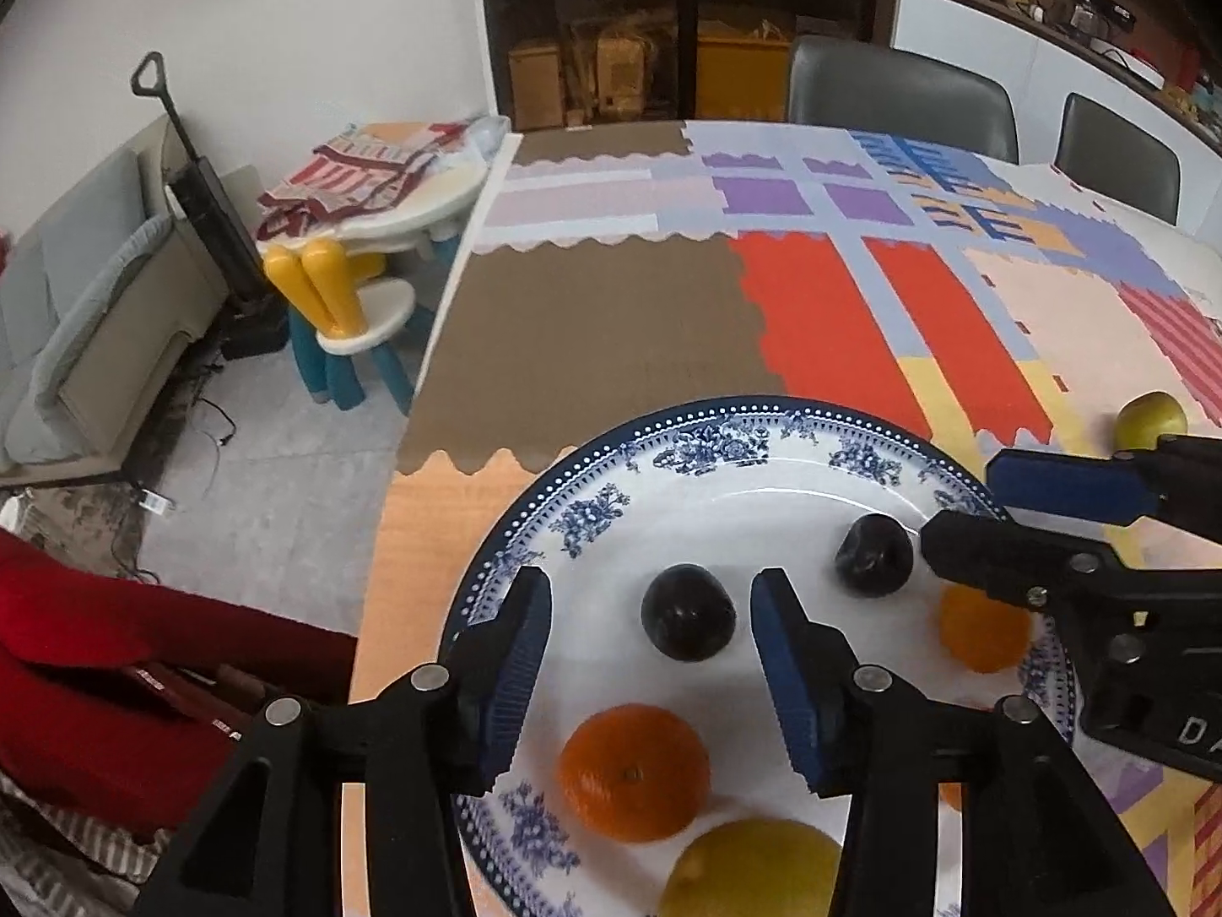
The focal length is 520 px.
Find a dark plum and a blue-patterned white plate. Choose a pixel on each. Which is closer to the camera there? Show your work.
Dark plum: pixel (687, 608), depth: about 14.4 cm
Blue-patterned white plate: pixel (743, 486), depth: about 19.1 cm
Compare the depths: 14.4 < 19.1
Answer: dark plum
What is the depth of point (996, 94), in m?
0.479
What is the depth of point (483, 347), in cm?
25.0
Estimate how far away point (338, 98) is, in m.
1.042
